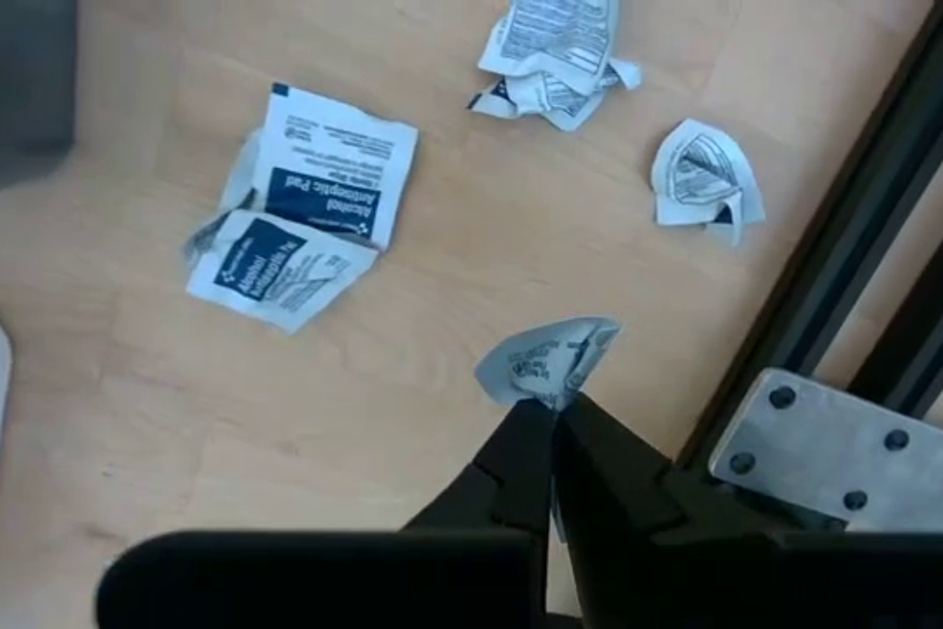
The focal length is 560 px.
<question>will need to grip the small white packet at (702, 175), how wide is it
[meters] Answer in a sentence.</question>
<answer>The small white packet at (702, 175) measures 0.041 m across.</answer>
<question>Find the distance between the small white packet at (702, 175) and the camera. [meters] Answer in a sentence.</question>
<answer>In this image, the depth of the small white packet at (702, 175) is roughly 0.198 m.</answer>
